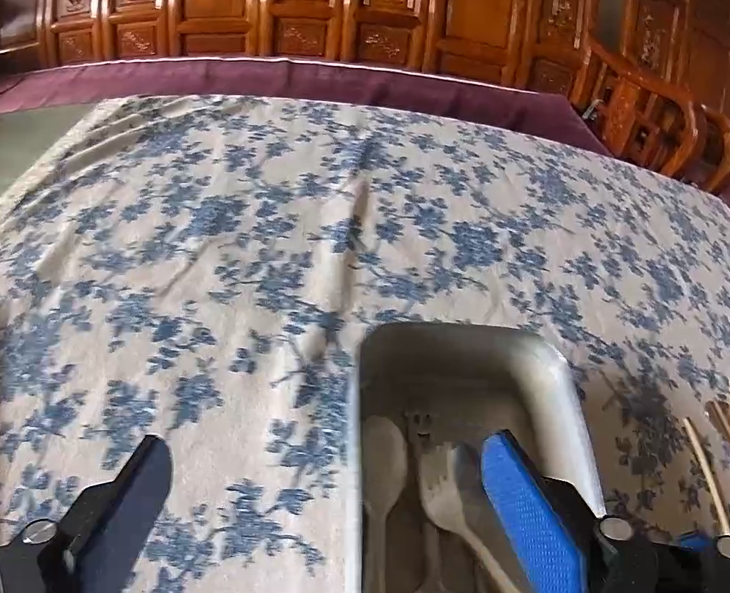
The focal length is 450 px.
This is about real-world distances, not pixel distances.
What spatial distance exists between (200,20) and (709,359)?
132.1 centimetres

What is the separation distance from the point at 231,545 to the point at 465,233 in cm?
32.0

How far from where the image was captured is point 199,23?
3.355ft

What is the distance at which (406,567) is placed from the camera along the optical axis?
19.8 cm

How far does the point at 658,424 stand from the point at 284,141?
461 millimetres

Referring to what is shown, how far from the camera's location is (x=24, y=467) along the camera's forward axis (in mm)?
195

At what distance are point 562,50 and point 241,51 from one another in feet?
2.948

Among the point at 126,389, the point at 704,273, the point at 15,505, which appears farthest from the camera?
the point at 704,273

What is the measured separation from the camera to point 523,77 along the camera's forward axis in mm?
1110

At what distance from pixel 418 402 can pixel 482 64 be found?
1.127 metres

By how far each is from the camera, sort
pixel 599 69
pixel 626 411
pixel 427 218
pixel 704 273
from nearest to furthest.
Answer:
pixel 626 411
pixel 427 218
pixel 704 273
pixel 599 69

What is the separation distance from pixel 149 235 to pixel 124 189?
0.088 meters

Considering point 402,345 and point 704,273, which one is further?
point 704,273

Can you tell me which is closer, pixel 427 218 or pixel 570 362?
pixel 570 362

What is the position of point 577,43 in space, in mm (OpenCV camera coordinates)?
(620, -726, 1041)

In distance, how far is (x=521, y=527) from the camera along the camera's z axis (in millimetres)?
88

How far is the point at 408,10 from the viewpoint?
40.22 inches

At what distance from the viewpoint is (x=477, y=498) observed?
0.748 feet

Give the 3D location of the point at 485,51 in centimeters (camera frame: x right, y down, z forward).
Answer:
(34.1, -67.1, 107.7)

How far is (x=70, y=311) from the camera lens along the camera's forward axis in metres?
0.281

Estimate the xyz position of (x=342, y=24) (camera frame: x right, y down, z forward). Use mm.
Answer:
(-47, -724, 1042)

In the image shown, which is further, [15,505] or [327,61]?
[327,61]

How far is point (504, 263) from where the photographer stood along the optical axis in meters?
0.382
